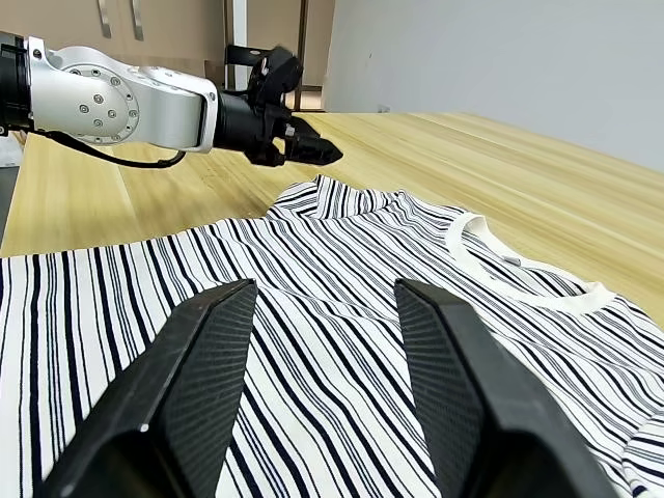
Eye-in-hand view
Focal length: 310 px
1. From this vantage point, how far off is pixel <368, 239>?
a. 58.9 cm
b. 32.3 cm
b
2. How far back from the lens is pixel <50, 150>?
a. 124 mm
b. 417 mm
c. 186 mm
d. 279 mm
b
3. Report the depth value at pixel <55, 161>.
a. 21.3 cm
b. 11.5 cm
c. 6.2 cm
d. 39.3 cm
d
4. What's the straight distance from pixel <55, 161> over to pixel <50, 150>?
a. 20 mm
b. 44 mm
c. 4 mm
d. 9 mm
b
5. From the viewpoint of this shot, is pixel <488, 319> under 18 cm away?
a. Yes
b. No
b
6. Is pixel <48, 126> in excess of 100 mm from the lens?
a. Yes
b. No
a
